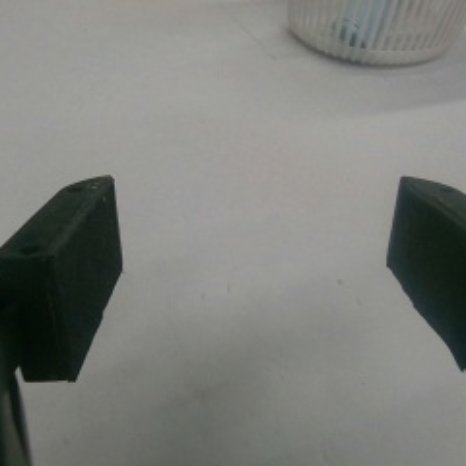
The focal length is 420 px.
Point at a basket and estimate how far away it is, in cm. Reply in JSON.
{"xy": [381, 30], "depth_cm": 26.2}
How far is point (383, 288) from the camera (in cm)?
16.0
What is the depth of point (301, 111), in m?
0.238
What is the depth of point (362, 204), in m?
0.191
